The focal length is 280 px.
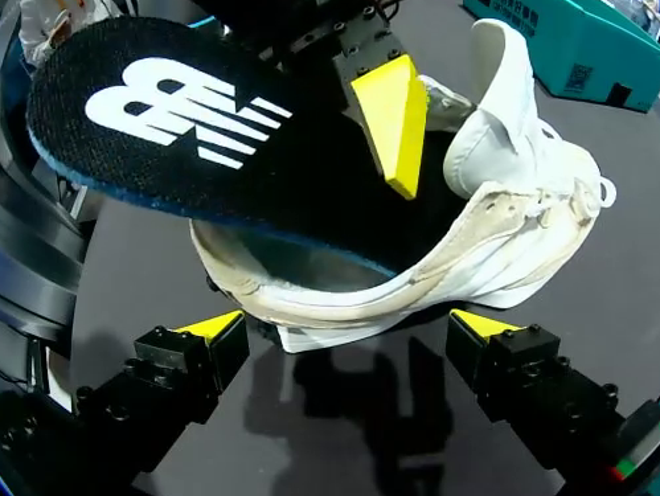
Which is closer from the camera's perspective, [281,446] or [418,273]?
[418,273]

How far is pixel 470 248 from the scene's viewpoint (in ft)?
0.34

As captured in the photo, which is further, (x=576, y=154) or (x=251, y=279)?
(x=576, y=154)

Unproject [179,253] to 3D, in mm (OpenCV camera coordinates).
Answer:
(-139, 8, 233)

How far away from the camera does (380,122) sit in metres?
0.08

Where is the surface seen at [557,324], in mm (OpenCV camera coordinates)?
(169, 65, 155)

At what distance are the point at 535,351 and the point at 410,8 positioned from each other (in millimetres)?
617

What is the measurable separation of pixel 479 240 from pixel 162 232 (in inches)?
10.71

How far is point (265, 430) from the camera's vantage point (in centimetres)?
16.4

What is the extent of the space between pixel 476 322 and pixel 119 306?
29.8 cm

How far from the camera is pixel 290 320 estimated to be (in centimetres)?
12.1

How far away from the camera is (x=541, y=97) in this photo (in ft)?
0.81

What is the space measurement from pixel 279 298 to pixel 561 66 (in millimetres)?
407

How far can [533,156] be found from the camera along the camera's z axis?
3.51 inches

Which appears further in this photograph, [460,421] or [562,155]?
[460,421]

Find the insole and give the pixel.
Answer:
[184, 136]

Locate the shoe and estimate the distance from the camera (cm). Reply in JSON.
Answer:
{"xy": [515, 216], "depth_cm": 9.7}

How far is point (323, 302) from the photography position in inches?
4.39

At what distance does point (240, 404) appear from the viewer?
0.572ft
